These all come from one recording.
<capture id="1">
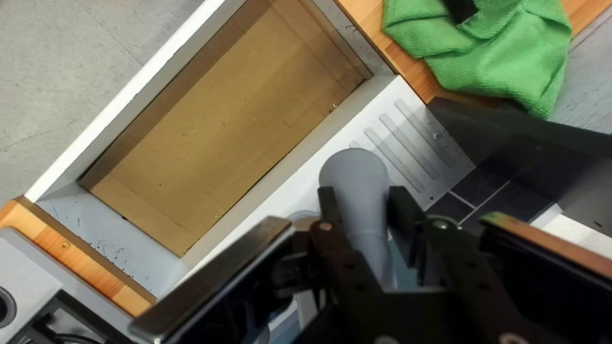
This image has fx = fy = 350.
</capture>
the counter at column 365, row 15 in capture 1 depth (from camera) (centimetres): 29.0
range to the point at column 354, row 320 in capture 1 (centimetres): 7.6
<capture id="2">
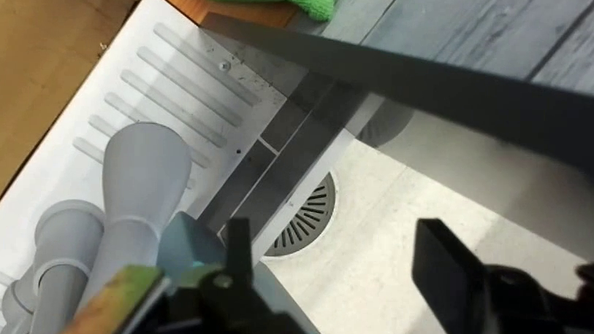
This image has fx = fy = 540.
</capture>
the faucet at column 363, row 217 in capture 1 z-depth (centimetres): 15.9
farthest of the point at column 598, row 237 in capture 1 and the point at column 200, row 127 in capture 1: point at column 200, row 127 in capture 1
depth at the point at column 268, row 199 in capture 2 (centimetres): 29.8
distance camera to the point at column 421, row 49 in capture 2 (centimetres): 20.7
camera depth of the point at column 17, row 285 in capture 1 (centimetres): 31.2
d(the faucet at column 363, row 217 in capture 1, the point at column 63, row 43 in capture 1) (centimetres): 89.2
